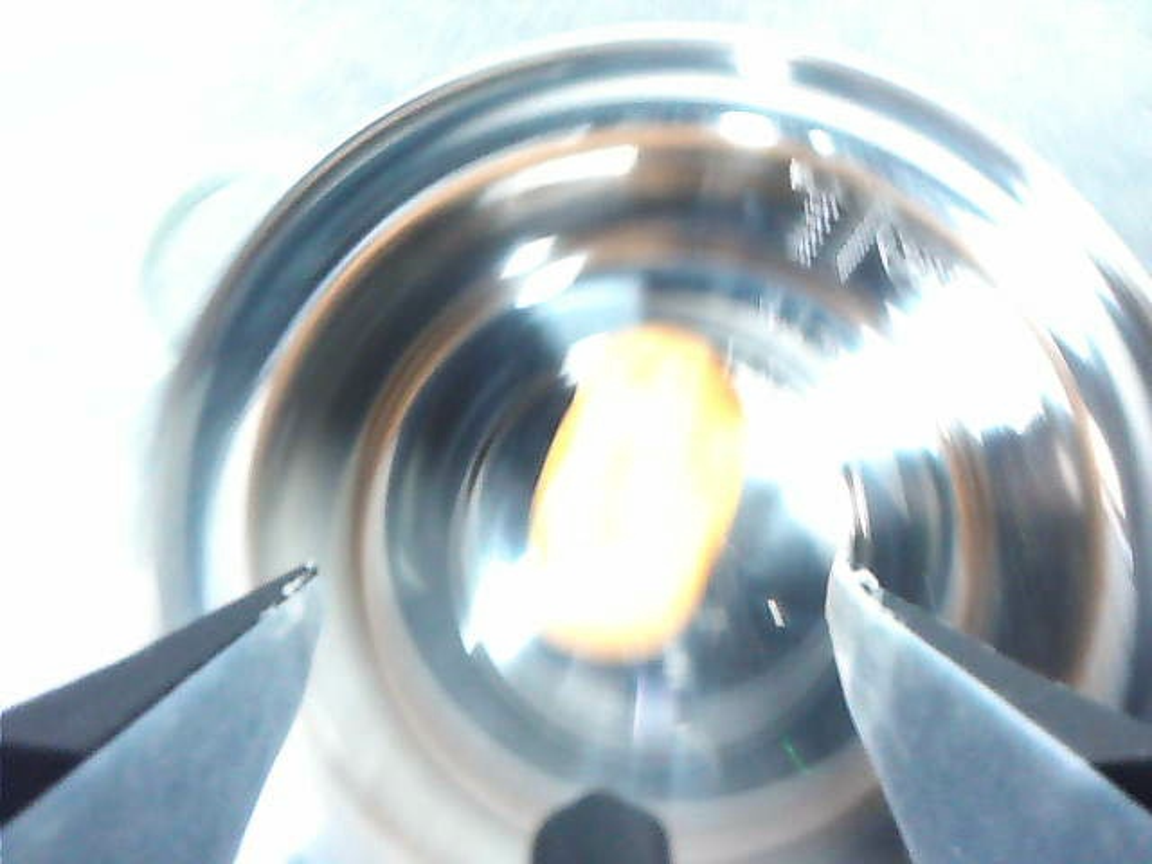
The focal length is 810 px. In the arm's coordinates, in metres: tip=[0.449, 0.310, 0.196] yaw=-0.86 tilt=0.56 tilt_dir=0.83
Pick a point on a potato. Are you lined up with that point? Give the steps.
Potato: pixel (634, 495)
Spot straight below the gripper: (612, 585)
Error right in the image ≈ 0.005 m
Error up in the image ≈ 0.026 m
Image right, in the arm's axes = (cos(yaw), sin(yaw)) = (cos(-0.86), sin(-0.86)) = (0.652, -0.758)
Image up, in the arm's axes = (-sin(yaw), cos(yaw)) = (0.758, 0.652)
Move = error right · image right + error up · image up = 0.005 · (0.652, -0.758) + 0.026 · (0.758, 0.652) = (0.023, 0.013) m
Goal = tip + move = (0.449, 0.310) + (0.023, 0.013) = (0.472, 0.323) m
Length of the move = √(0.023² + 0.013²) = 0.026 m
Lined up (within 0.02 m)? 0.026 ≥ 0.02, so no
